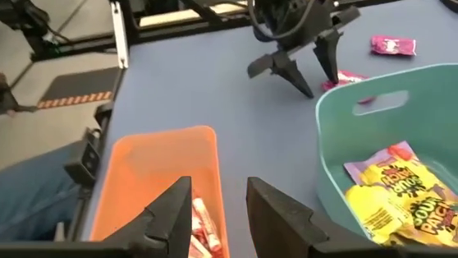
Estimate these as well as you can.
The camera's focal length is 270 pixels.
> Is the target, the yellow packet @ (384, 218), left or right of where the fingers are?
Right, I think.
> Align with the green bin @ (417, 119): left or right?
The answer is right.
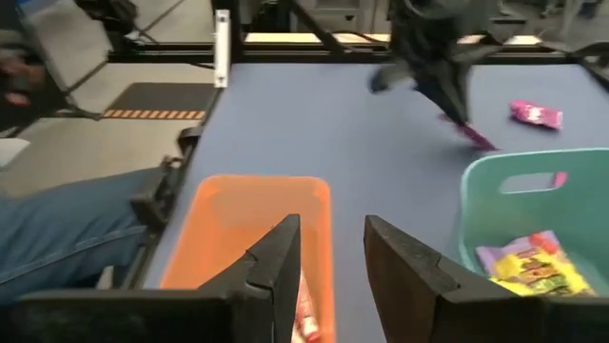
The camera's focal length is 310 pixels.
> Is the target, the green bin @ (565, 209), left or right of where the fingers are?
Right, I think.
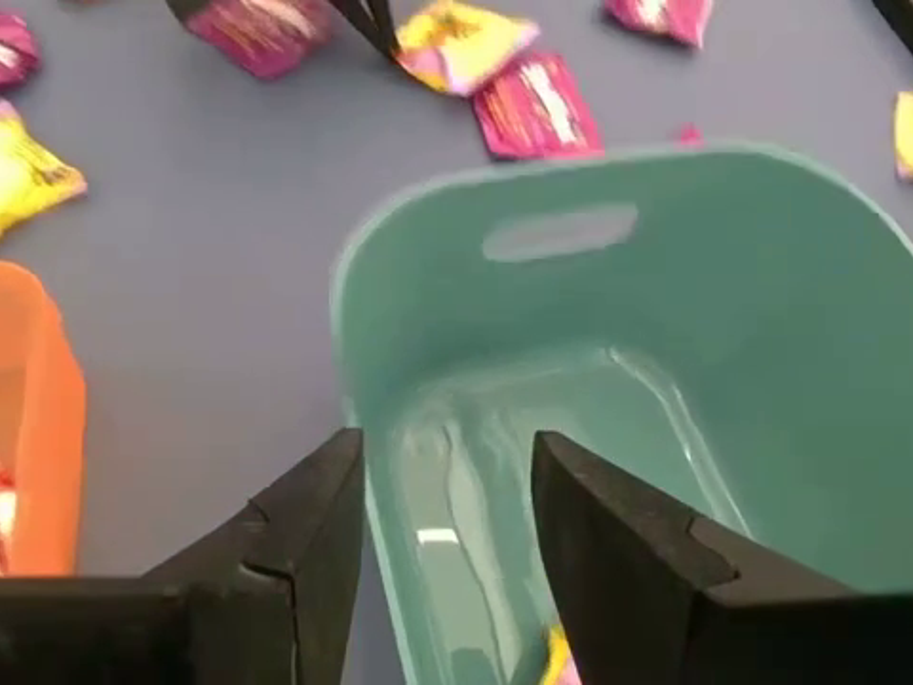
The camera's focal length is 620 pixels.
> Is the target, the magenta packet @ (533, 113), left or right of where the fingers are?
Right, I think.
